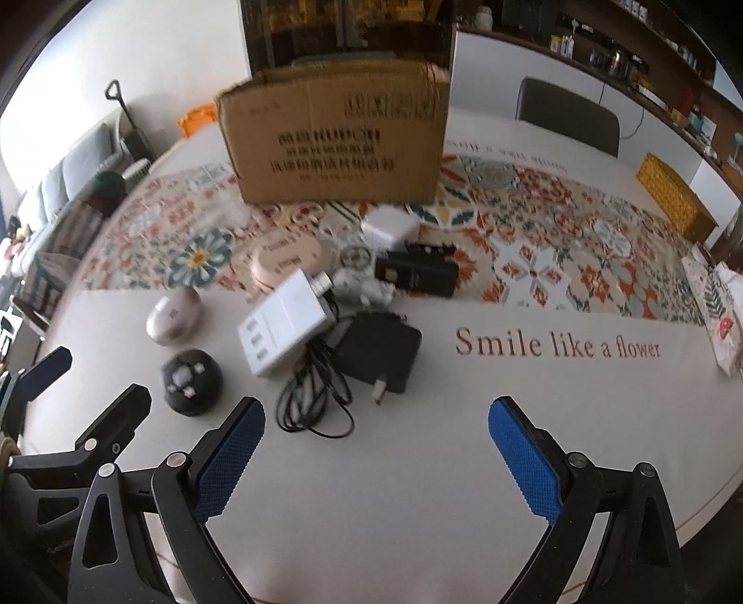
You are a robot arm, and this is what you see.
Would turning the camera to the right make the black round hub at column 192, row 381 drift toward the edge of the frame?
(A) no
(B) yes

(B) yes

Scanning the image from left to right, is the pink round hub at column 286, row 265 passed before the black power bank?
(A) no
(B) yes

(B) yes

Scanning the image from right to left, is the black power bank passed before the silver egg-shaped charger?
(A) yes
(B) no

(A) yes

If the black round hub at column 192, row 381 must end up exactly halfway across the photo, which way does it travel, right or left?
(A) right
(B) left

(A) right

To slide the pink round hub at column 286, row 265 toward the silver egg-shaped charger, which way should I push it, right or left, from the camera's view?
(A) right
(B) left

(B) left

